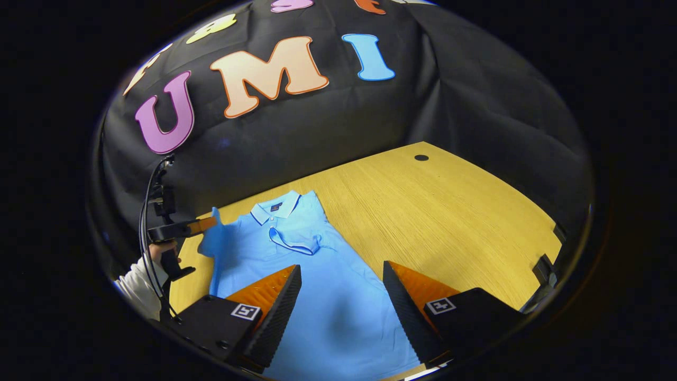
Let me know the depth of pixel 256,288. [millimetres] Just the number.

95

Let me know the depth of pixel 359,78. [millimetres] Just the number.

483

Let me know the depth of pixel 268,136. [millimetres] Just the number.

498

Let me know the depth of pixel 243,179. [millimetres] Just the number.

542

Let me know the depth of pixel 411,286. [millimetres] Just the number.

94

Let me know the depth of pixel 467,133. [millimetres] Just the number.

640

